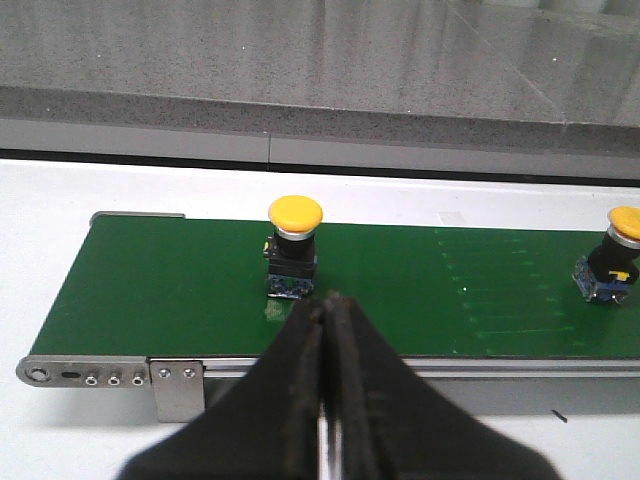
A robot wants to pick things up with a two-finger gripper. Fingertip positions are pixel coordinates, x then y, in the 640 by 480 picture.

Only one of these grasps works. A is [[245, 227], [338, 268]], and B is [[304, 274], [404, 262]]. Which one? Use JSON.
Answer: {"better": "A", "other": "misses"}

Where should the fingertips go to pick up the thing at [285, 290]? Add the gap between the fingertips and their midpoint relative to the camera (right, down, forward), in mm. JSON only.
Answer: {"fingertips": [[252, 241], [334, 246]], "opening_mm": 61, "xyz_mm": [-20, 19, 364]}

